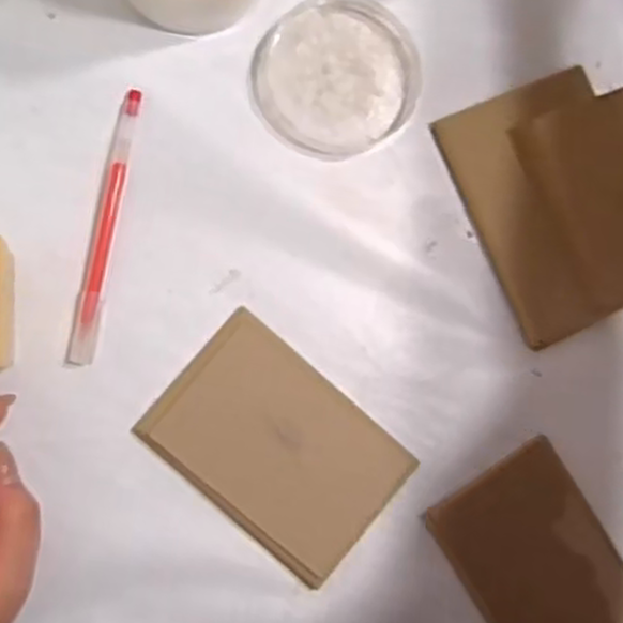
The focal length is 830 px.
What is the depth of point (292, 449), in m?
0.427
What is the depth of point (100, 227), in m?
0.431
